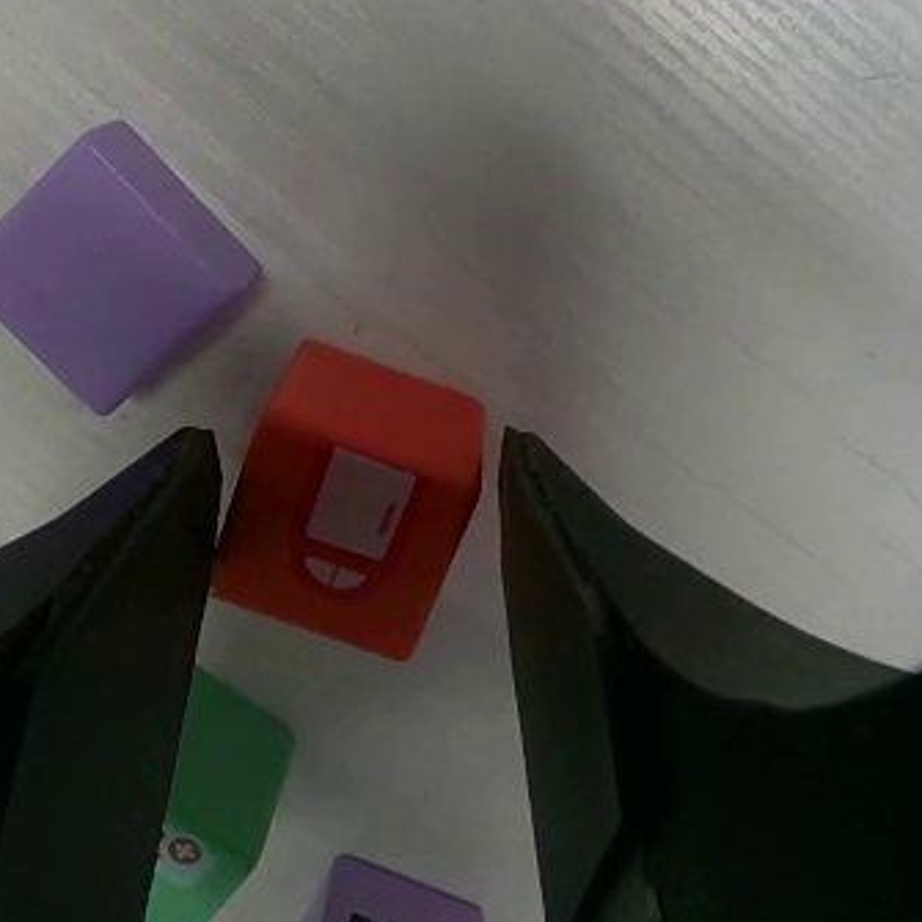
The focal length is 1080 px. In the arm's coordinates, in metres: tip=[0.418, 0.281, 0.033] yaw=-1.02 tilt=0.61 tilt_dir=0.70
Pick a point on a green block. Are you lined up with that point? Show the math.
Green block: pixel (232, 760)
Where the gripper would land if lowered straight down: (357, 457)
Error right in the picture ≈ -0.021 m
Error up in the picture ≈ -0.055 m
Picture right, in the arm's axes = (cos(yaw), sin(yaw)) = (cos(-1.02), sin(-1.02)) = (0.523, -0.852)
Picture up, in the arm's axes = (-sin(yaw), cos(yaw)) = (0.852, 0.523)
Move = error right × picture right + error up × picture up = -0.021 × (0.523, -0.852) + (-0.055) × (0.852, 0.523) = (-0.058, -0.011) m
Target = tip + move = (0.418, 0.281) + (-0.058, -0.011) = (0.360, 0.270) m
Distance to move = √((-0.058)² + (-0.011)²) = 0.059 m
Lined up (within 0.02 m)? 0.059 ≥ 0.02, so no
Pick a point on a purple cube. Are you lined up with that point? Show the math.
Purple cube: pixel (111, 265)
Where the gripper would land if lowered straight down: (357, 457)
Error right in the picture ≈ -0.034 m
Error up in the picture ≈ 0.025 m
Picture right, in the arm's axes = (cos(yaw), sin(yaw)) = (cos(-1.02), sin(-1.02)) = (0.523, -0.852)
Picture up, in the arm's axes = (-sin(yaw), cos(yaw)) = (0.852, 0.523)
Move = error right × picture right + error up × picture up = -0.034 × (0.523, -0.852) + 0.025 × (0.852, 0.523) = (0.004, 0.042) m
Target = tip + move = (0.418, 0.281) + (0.004, 0.042) = (0.422, 0.323) m
Distance to move = √(0.004² + 0.042²) = 0.042 m
Lined up (within 0.02 m)? 0.042 ≥ 0.02, so no
